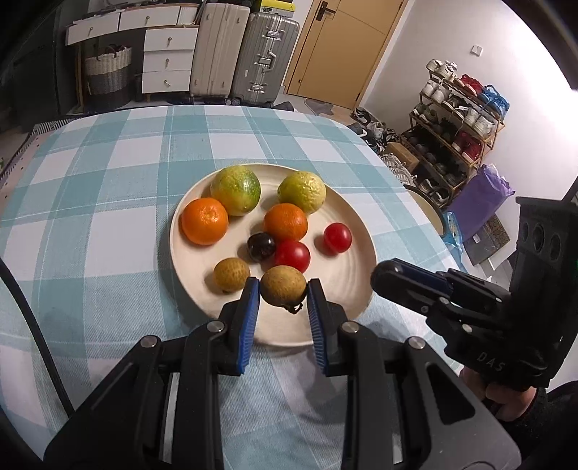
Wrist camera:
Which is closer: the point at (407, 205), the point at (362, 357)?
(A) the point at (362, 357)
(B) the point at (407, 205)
A

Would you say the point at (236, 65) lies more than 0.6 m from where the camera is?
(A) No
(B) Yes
B

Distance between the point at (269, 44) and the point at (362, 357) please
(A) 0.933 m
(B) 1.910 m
B

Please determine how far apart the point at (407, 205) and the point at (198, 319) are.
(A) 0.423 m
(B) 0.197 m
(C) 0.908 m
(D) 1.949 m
A

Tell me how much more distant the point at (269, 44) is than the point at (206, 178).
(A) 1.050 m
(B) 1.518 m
A

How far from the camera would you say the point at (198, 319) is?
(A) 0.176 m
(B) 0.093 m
A

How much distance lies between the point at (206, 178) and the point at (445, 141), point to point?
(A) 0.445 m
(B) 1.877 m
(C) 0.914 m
B

